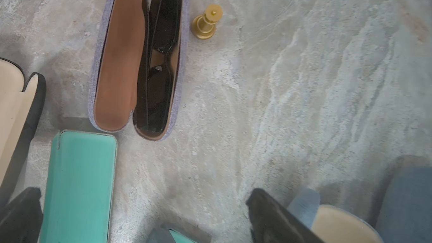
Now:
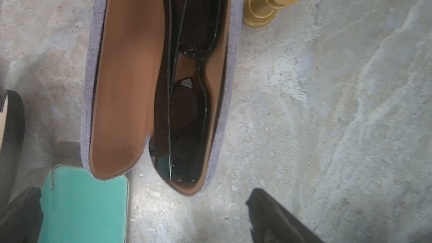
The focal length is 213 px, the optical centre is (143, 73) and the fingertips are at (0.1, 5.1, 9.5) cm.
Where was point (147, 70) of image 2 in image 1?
[133, 62]
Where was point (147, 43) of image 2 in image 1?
[133, 44]
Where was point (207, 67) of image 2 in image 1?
[171, 58]
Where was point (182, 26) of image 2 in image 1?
[154, 34]
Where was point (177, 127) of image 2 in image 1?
[153, 104]
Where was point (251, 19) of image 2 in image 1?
[200, 33]
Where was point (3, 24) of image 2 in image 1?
[32, 31]
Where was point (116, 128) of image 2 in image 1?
[111, 101]
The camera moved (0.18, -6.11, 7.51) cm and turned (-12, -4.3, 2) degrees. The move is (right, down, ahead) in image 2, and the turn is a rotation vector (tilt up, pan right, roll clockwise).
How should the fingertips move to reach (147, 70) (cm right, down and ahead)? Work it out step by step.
Match in image 1: (133, 62)
Lens distortion: small
With the camera's turn undone = (133, 62) rotated by (12, 4.3, -2) degrees = (148, 16)
Disparity in y = 16 - 70 = -54 px
Pixels from centre = 16 - 73 = -57 px
Depth = (focal length * move down - pixels from centre * move ahead) / disparity = (213 * (-6.11) - (-57) * 7.51) / (-54) = (-1301.43 - (-428.07)) / (-54) = -873.36 / (-54) = 16.2 cm
Right of the camera = (x - centre x) * depth / focal length = (147 - 143) * 16.2 / 213 = 0.3 cm
Down from the camera = (y - centre y) * depth / focal length = (70 - 73) * 16.2 / 213 = -0.2 cm
Offset = (right, down, depth) - fingertips = (0.3, -0.2, 16.2) - (0.1, 5.1, 9.5) = (0.2, -5.3, 6.7) cm
Would the fingertips close on that exact spot? no
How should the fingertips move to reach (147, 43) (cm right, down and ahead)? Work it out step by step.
Match in image 1: (133, 44)
Lens distortion: small
With the camera's turn undone = (133, 44) rotated by (12, 4.3, -2) degrees = (147, -3)
Disparity in y = -3 - 43 = -46 px
Pixels from centre = -3 - 73 = -76 px
Depth = (focal length * move down - pixels from centre * move ahead) / disparity = (213 * (-6.11) - (-76) * 7.51) / (-46) = (-1301.43 - (-570.76)) / (-46) = -730.67 / (-46) = 15.9 cm
Right of the camera: about 0.3 cm
Down from the camera: about -2.0 cm
Offset = (right, down, depth) - fingertips = (0.3, -2.0, 15.9) - (0.1, 5.1, 9.5) = (0.2, -7.1, 6.4) cm
Would the fingertips close on that exact spot? no
